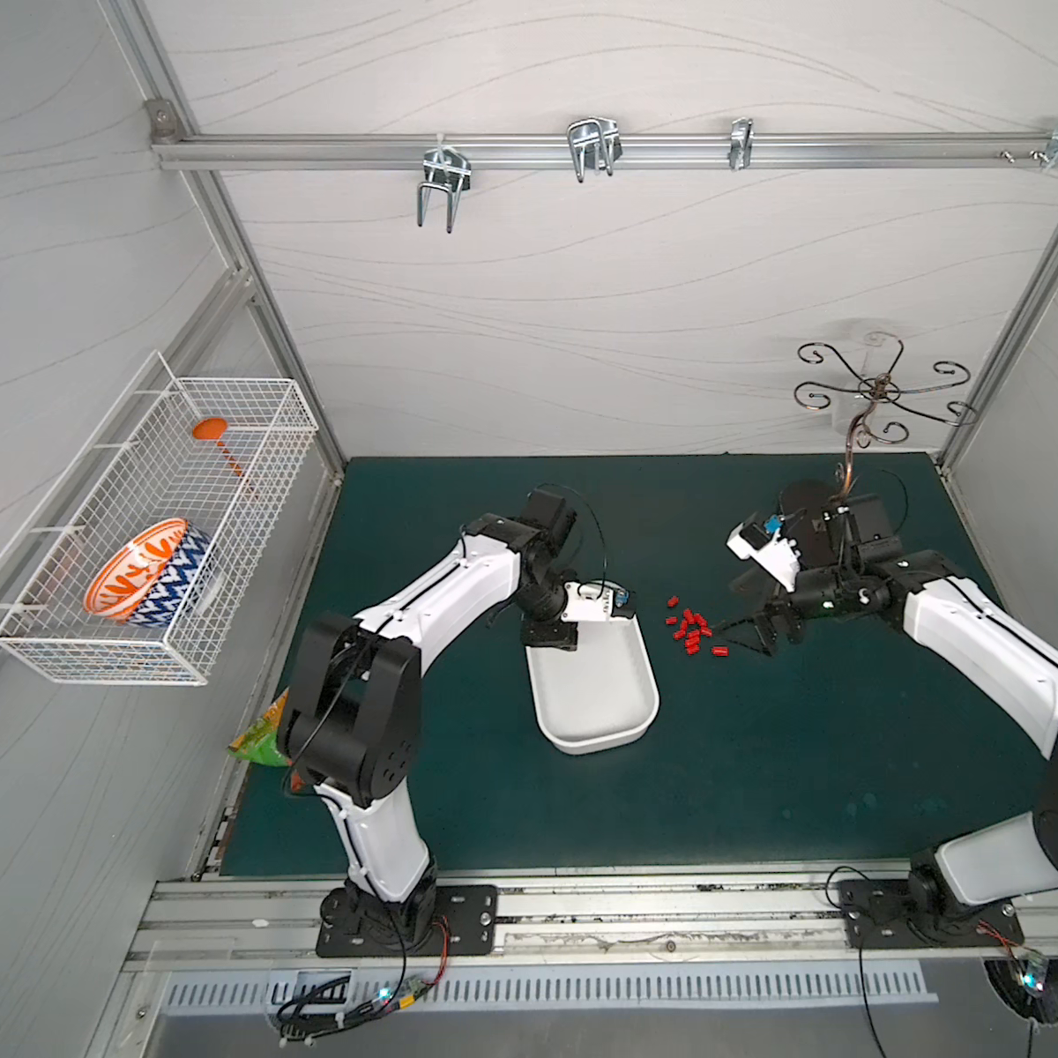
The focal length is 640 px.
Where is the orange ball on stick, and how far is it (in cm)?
(210, 429), 81.3 cm
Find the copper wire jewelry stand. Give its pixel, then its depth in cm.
(880, 396), 88.3 cm
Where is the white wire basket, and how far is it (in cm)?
(138, 566), 66.2 cm
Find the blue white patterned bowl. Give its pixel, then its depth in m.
(178, 591), 0.597 m
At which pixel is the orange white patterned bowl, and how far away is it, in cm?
(148, 584), 58.4 cm
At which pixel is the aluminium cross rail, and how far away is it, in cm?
(170, 149), 77.9 cm
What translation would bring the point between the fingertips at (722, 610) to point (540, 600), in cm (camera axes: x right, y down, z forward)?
-22.5, -1.9, -4.9
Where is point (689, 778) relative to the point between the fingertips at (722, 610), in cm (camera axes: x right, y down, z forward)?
-3.8, 23.0, 4.2
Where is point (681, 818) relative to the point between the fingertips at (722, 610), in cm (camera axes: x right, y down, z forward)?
-5.1, 27.1, 1.4
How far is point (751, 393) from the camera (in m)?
1.210
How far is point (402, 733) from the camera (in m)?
0.493
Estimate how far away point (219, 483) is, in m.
0.771
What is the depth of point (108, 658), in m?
0.566
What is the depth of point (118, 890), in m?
0.719
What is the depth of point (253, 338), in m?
1.002
